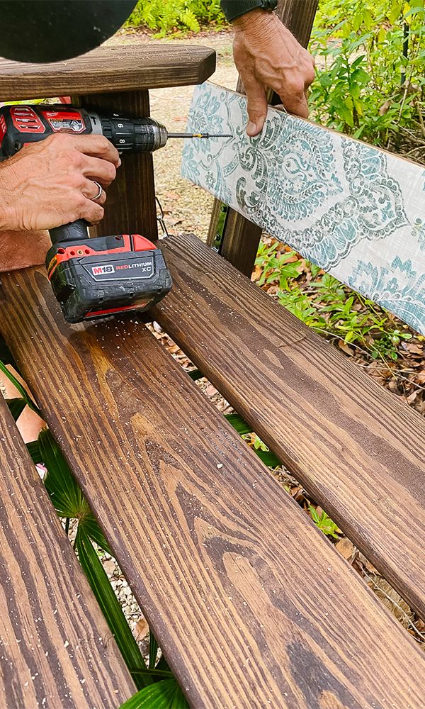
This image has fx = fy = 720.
**Measure the straight-line distance from pixel [169, 307] to the drill bit located at [200, 135]. Measure in centimetres.**
~23.1 cm

**How do the drill bit located at [200, 135] and the battery pack located at [107, 275] compare, which is closer to the camera?**
The battery pack

**Which lies at a shorter distance from the camera: pixel [143, 551] or pixel [169, 307]?**
Pixel [143, 551]

**In the actual world, pixel [318, 598] is how far from the battery pack located at [107, 275]? Measure in centimetres.**
~34.5 cm

**Which one is closer up, pixel [231, 4] or pixel [318, 598]?**
Pixel [318, 598]

